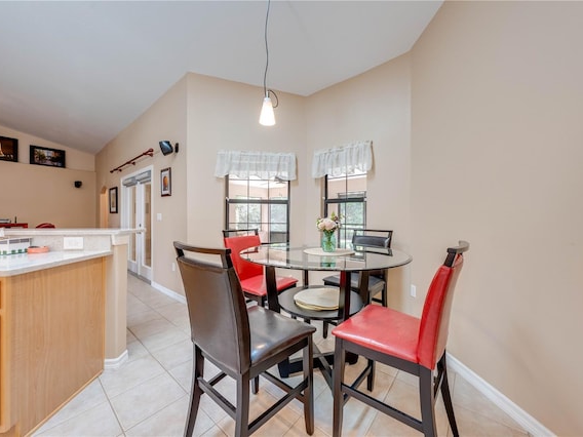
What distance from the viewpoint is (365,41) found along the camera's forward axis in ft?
8.34

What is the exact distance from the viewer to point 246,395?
3.47 feet

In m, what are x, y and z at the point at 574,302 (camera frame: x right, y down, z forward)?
(1.31, 0.39, 1.13)

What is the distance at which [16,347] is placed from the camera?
1.32m

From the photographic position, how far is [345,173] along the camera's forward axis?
10.9 ft

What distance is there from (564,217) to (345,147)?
229cm

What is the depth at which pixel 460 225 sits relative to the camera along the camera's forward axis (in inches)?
72.1

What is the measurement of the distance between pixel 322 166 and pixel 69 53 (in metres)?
3.16

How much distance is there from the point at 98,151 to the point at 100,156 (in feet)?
0.51

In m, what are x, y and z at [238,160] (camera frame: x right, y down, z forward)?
(-0.68, -0.76, 3.33)

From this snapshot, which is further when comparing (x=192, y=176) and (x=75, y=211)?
(x=75, y=211)

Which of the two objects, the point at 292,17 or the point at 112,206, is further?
the point at 112,206

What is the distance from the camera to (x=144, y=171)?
422 cm

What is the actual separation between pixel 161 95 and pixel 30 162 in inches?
175

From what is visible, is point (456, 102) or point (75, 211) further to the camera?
point (75, 211)

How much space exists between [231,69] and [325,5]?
1.40 m

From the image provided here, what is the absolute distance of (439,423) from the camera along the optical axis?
53.9 inches

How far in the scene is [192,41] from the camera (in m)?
2.64

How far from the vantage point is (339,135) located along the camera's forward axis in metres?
3.33

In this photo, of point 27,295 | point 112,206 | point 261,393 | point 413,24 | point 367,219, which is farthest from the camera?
point 112,206

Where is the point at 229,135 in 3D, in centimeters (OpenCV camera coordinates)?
(-81, -109, 336)

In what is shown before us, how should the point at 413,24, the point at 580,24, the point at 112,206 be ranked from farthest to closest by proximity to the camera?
1. the point at 112,206
2. the point at 413,24
3. the point at 580,24

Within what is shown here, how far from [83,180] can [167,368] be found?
674cm
